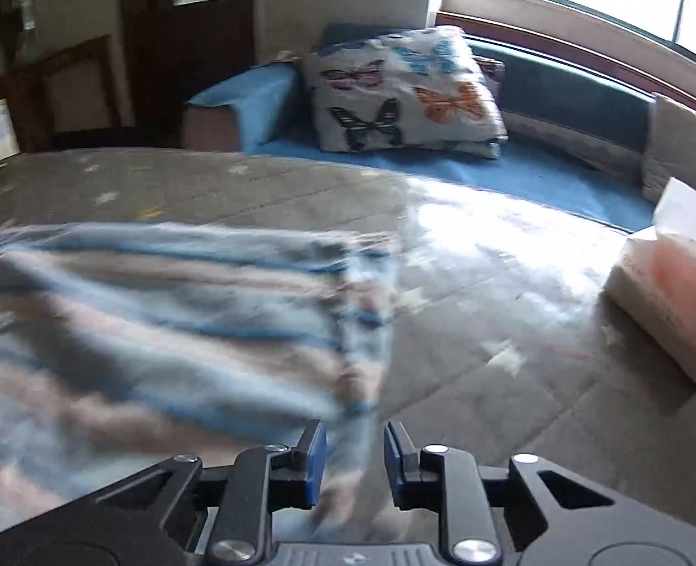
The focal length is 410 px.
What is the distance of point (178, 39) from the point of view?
1.889 meters

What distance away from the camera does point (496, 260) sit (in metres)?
0.309

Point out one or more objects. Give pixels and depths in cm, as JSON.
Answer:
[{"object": "white-and-pink tissue pack", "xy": [686, 302], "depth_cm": 22.4}]

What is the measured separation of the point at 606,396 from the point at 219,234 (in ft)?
1.002

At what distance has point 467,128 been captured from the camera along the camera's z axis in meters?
1.225

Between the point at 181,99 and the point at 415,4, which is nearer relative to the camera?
the point at 415,4

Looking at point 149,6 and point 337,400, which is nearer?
point 337,400

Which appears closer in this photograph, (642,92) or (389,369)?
(389,369)

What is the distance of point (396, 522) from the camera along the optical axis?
0.516 feet

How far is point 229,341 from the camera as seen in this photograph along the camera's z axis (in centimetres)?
23.5

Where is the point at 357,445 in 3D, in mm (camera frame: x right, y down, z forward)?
(4, 75, 180)

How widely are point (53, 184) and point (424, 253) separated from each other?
461 mm

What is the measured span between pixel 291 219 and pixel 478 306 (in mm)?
168

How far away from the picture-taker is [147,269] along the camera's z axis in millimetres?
287

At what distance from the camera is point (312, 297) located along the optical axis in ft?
0.869

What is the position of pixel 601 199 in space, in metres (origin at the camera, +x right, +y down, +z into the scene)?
(0.839, -0.302, 1.171)

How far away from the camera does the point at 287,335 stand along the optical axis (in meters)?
0.237

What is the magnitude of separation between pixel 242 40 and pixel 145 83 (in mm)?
683
